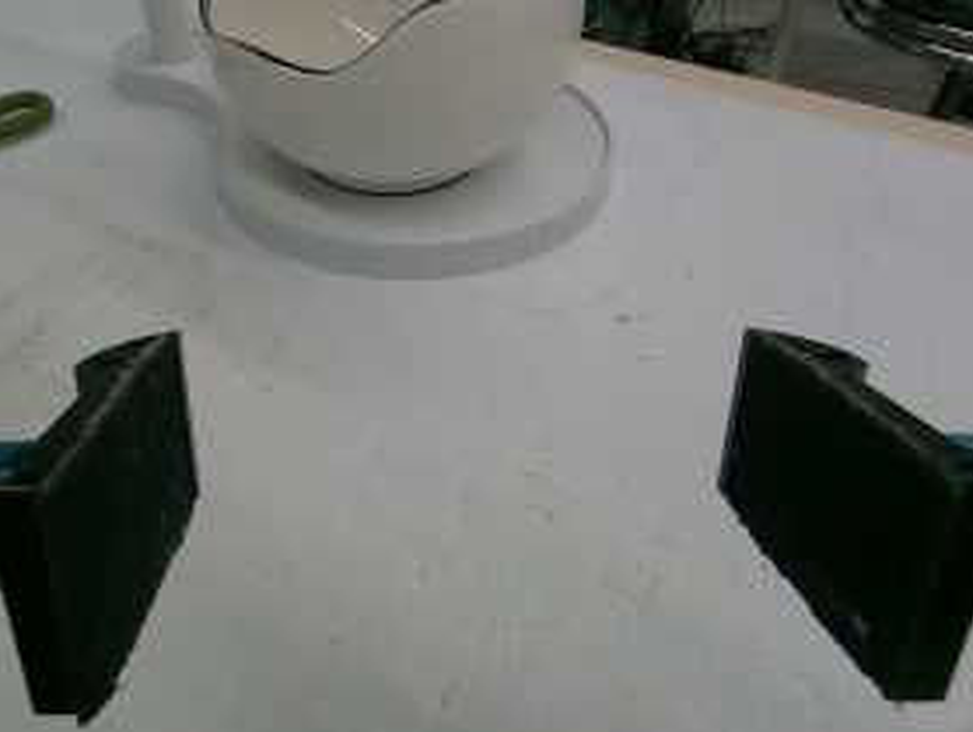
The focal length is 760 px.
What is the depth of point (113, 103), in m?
0.372
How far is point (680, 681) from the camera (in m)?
0.172
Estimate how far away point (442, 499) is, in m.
0.208
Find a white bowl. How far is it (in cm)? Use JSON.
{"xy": [390, 89], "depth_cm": 22.9}
